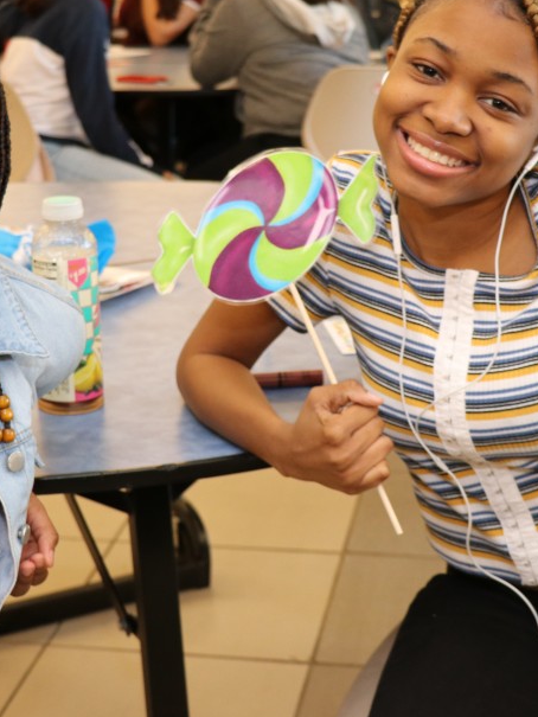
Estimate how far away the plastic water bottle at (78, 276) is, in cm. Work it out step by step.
Opposite edges: (62, 195), (71, 413)
Physical size ≈ 24.1 cm
Apparent size = √((71 − 62)² + (413 − 195)²) = 218 px
Focal length ≈ 1310 px
Depth = focal length × physical size ÷ apparent size = 1310 × 24.1 ÷ 218 = 144.8 cm
